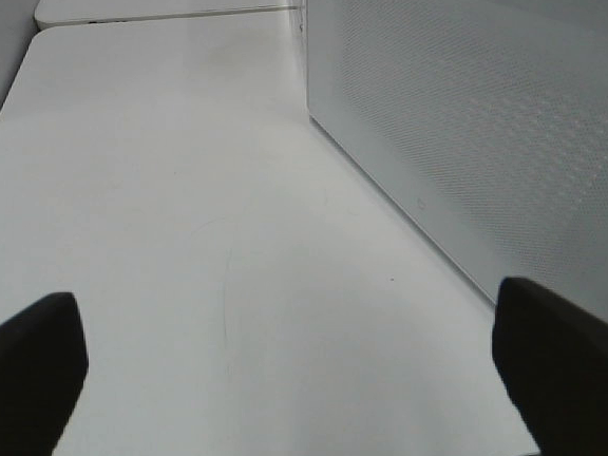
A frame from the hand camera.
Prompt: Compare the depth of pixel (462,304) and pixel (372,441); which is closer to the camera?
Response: When pixel (462,304) and pixel (372,441) are compared by distance to the camera, the closer is pixel (372,441).

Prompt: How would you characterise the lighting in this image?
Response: The lighting is soft and fairly even, without harsh shadows across the pale surface.

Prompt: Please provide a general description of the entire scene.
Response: The view shows a mostly bare, pale grey-white surface with a few faint marks on it. A grey panel with a finely textured or perforated appearance occupies the upper right. Two dark, rounded gripper fingers enter from the lower left and lower right edges.

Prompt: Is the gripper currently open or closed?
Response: The gripper is open, with its two dark fingers spread wide apart.

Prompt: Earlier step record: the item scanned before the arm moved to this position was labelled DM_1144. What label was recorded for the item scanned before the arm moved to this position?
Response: The recorded label was DM_1144.

